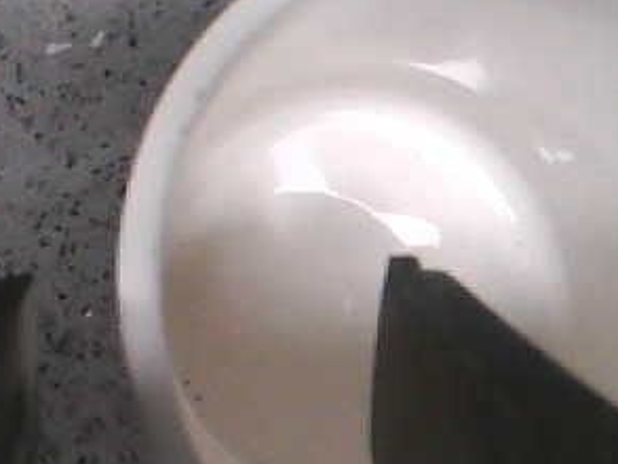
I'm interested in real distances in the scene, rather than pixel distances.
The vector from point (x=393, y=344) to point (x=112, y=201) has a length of 10 centimetres.
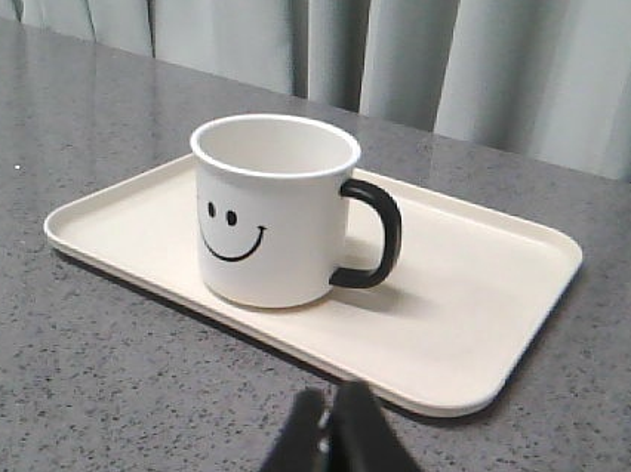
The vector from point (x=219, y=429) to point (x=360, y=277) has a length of 12 centimetres.
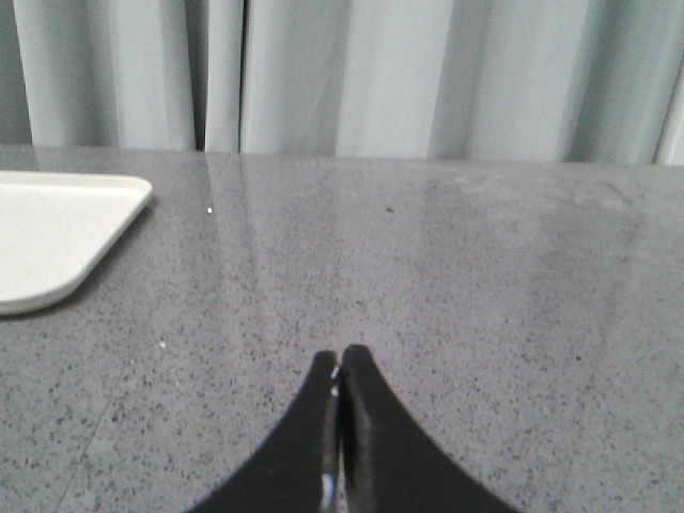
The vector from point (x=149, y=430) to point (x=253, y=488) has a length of 18 centimetres.
